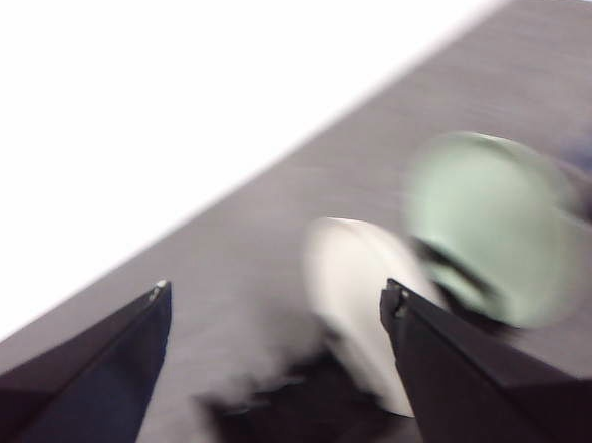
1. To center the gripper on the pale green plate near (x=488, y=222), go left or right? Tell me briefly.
The answer is right.
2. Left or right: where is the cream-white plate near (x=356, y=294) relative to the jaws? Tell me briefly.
Right, judging by the image.
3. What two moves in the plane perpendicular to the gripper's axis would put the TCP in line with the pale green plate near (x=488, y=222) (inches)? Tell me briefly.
Move the gripper 9.3 inches right and 5.0 inches down.
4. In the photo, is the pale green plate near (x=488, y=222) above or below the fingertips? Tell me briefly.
In the photo, the pale green plate near (x=488, y=222) is above the fingertips.
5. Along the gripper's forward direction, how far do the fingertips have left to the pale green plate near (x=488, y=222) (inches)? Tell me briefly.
Around 14.1 inches forward.
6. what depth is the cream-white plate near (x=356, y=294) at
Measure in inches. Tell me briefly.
The camera is 20.5 inches from the cream-white plate near (x=356, y=294).
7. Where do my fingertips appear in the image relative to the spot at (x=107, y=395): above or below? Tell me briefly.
In the image, the fingertips are above the spot at (x=107, y=395).
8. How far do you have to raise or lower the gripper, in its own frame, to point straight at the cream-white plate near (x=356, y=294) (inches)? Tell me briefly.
Move the gripper 8.2 inches down.
